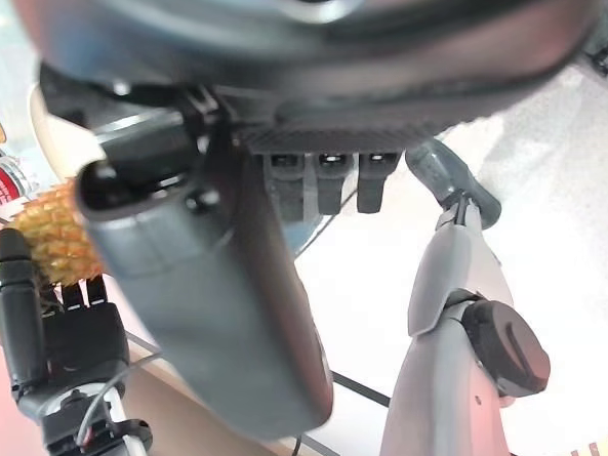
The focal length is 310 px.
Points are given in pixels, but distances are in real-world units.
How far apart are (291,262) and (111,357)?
0.775ft

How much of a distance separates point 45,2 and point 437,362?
0.268 metres

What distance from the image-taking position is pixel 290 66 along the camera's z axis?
0.144 ft

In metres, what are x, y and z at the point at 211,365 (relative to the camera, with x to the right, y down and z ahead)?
(-0.018, 0.028, 0.061)

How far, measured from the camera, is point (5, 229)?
0.212 meters

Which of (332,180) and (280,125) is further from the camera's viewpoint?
(332,180)

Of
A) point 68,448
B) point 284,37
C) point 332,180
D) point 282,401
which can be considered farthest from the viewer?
point 68,448

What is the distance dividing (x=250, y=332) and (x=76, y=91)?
48 millimetres

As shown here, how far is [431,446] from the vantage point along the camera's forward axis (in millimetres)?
186

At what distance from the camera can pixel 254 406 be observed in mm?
69

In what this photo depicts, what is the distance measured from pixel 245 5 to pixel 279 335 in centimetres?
5.3

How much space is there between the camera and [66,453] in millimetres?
198

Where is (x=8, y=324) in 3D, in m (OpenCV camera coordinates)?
(-0.194, 0.063, 0.198)

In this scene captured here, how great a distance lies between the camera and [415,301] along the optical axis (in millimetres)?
303

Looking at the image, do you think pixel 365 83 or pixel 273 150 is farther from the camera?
pixel 273 150

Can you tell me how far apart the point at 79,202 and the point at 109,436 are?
24.5 cm

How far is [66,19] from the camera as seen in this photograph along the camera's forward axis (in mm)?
39

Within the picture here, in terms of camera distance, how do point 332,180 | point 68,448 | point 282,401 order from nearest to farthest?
point 282,401 < point 332,180 < point 68,448

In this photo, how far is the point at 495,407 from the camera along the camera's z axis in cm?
22.0

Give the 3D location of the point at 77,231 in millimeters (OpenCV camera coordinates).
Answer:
(-164, 2, 223)

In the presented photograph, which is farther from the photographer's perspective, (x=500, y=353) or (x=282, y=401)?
(x=500, y=353)

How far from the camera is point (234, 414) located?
7.0cm

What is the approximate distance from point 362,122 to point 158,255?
4.1cm
